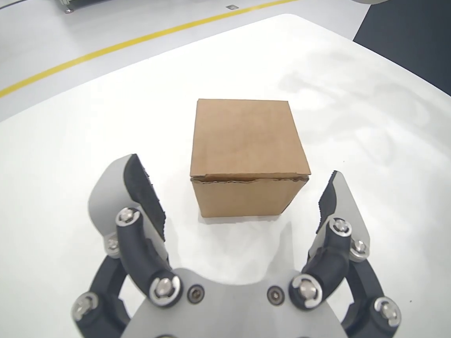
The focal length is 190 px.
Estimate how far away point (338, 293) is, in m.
0.160
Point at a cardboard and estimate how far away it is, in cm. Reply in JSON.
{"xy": [250, 166], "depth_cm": 12.9}
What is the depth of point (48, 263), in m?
0.159
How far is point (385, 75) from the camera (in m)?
0.352
